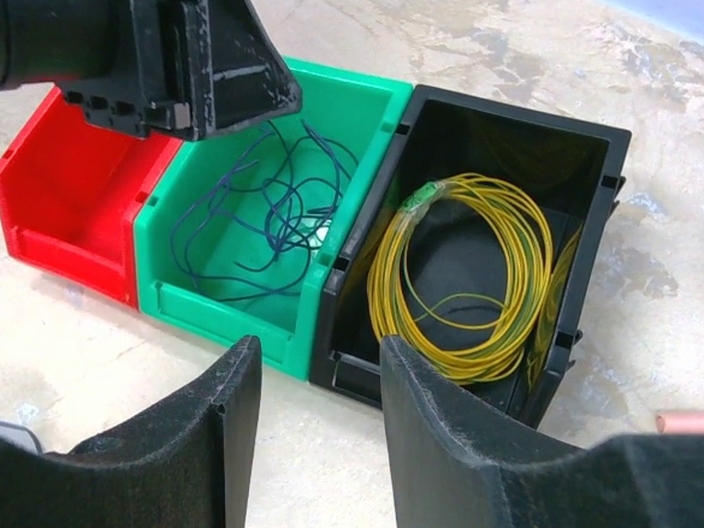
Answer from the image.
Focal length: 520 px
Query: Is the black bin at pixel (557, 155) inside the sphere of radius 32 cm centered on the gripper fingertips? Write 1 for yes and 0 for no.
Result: 1
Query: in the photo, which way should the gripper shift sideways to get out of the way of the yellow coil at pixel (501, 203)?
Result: left
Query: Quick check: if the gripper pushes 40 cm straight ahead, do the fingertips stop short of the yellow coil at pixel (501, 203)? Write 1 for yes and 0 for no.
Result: 0
